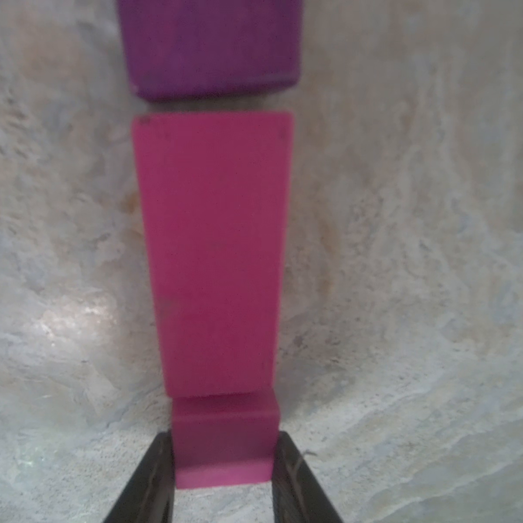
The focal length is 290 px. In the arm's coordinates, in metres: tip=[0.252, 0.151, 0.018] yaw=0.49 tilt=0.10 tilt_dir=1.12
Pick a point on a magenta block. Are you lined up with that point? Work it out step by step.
Magenta block: pixel (226, 429)
Spot straight below the gripper: (224, 441)
Offset right in the image ≈ 0.000 m
Offset up in the image ≈ 0.016 m
Image right, in the arm's axes = (cos(yaw), sin(yaw)) = (cos(0.49), sin(0.49)) = (0.882, 0.471)
Image up, in the arm's axes = (-sin(yaw), cos(yaw)) = (-0.471, 0.882)
Move = offset right × image right + offset up × image up = 0.000 × (0.882, 0.471) + 0.016 × (-0.471, 0.882) = (-0.008, 0.014) m
Target = tip + move = (0.252, 0.151) + (-0.008, 0.014) = (0.244, 0.165) m
Length of the move = √((-0.008)² + 0.014²) = 0.016 m
Lined up (within 0.02 m)? 0.016 < 0.02, so yes
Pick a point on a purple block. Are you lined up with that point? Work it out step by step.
Purple block: pixel (200, 48)
Spot straight below the gripper: (224, 441)
Offset right in the image ≈ -0.005 m
Offset up in the image ≈ 0.097 m
Image right, in the arm's axes = (cos(yaw), sin(yaw)) = (cos(0.49), sin(0.49)) = (0.882, 0.471)
Image up, in the arm's axes = (-sin(yaw), cos(yaw)) = (-0.471, 0.882)
Move = offset right × image right + offset up × image up = -0.005 × (0.882, 0.471) + 0.097 × (-0.471, 0.882) = (-0.050, 0.083) m
Target = tip + move = (0.252, 0.151) + (-0.050, 0.083) = (0.202, 0.234) m
Length of the move = √((-0.050)² + 0.083²) = 0.097 m
Lined up (within 0.02 m)? 0.097 ≥ 0.02, so no
